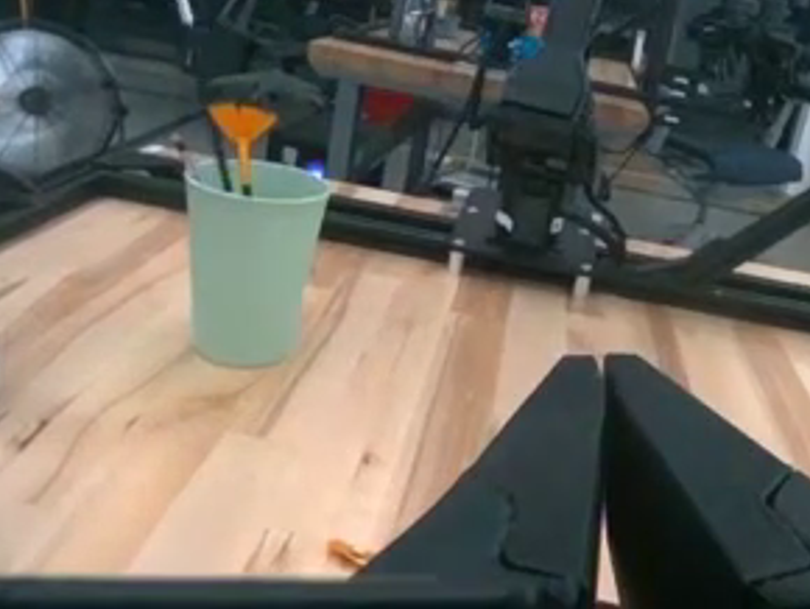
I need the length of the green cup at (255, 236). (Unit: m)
0.121
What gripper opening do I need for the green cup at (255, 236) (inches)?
2.6
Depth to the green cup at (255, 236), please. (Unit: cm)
49.4
